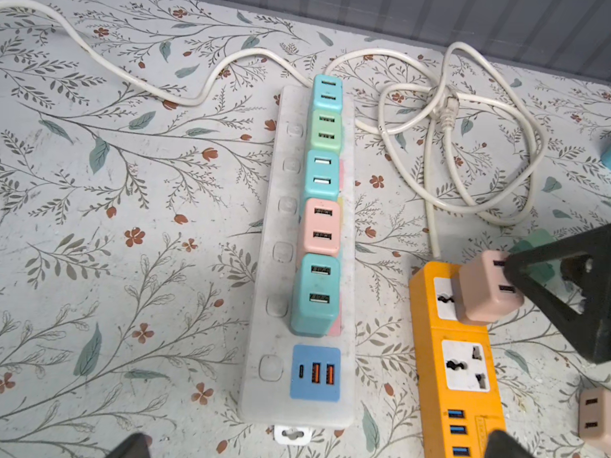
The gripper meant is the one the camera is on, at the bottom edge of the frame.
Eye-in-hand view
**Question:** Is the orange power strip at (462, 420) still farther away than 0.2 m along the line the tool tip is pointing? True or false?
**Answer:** false

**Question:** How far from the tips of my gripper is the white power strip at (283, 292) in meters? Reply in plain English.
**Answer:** About 0.16 m straight-line.

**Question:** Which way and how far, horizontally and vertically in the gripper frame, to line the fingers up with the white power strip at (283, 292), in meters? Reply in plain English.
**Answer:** To line the gripper up with the white power strip at (283, 292) in its own frame, it should move 0.02 m to the left and 0.05 m down.

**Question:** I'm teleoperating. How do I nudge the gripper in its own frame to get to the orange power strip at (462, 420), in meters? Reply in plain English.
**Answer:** It's 0.10 m to the right, 0.11 m down and 0.10 m forward in the gripper's frame.

